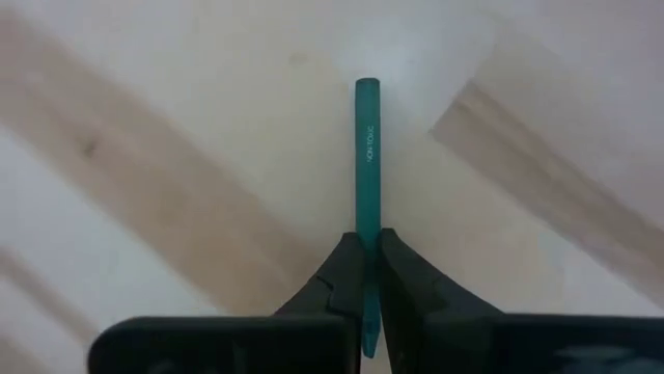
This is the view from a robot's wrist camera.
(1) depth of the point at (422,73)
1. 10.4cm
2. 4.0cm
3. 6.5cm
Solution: 1. 10.4cm
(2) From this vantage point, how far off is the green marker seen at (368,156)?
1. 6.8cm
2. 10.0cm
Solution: 2. 10.0cm
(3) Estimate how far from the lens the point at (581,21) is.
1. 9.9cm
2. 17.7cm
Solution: 1. 9.9cm
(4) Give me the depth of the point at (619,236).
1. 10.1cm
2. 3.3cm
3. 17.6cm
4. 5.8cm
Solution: 1. 10.1cm
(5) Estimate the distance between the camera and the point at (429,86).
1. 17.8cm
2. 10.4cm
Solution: 2. 10.4cm
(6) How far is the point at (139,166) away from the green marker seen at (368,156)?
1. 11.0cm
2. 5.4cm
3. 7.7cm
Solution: 3. 7.7cm
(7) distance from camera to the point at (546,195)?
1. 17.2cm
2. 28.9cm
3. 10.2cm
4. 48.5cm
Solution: 3. 10.2cm
